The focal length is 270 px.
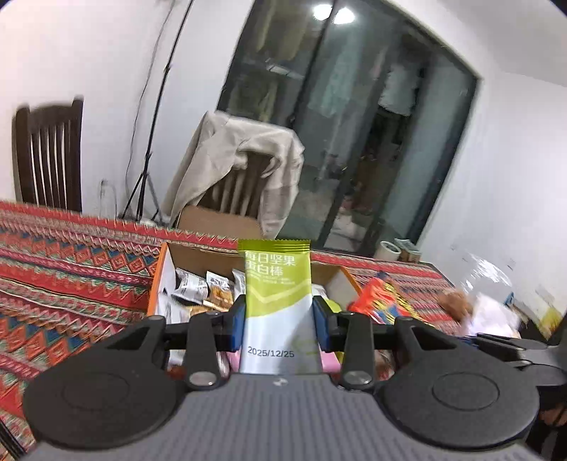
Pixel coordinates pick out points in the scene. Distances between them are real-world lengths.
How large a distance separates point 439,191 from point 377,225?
0.799 meters

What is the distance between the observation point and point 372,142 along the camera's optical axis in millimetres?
2888

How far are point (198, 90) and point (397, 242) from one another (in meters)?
2.087

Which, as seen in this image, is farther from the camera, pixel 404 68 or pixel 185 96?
pixel 404 68

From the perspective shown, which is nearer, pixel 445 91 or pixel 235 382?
pixel 235 382

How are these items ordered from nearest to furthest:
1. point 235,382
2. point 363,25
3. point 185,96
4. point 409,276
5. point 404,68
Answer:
point 235,382, point 409,276, point 185,96, point 363,25, point 404,68

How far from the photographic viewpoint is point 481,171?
6.922 ft

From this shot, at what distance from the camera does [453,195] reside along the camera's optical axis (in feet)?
7.722

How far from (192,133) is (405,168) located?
1.868 meters

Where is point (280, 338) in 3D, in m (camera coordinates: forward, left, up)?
(0.116, 0.000, -0.047)

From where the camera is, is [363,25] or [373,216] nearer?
[363,25]

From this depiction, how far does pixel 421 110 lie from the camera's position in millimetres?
1976

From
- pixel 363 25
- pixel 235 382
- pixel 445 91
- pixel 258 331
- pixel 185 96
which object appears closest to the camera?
pixel 235 382

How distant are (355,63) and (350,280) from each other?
7.559ft

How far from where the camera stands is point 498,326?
424 millimetres

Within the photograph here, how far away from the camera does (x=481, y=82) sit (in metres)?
1.833

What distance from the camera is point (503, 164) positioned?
189.5cm

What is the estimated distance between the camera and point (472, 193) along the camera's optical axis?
221.1cm

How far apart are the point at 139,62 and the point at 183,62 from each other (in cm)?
31.5

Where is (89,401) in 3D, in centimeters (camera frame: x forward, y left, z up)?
(4.0, 4.5, -3.8)

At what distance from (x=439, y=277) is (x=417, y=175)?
6.129ft

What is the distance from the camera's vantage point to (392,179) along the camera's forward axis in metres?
2.303

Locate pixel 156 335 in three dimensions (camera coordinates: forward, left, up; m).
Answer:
(0.077, 0.042, -0.033)
